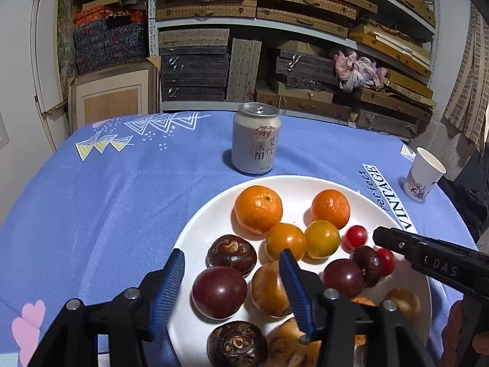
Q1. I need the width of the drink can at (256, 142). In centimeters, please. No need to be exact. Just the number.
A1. 6

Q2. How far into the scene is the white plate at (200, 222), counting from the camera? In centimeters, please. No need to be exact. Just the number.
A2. 19

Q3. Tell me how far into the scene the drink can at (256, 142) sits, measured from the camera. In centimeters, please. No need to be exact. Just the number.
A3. 26

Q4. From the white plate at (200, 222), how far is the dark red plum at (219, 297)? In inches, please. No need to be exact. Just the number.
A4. 3

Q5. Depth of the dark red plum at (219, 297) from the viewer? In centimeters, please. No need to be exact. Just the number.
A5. 13

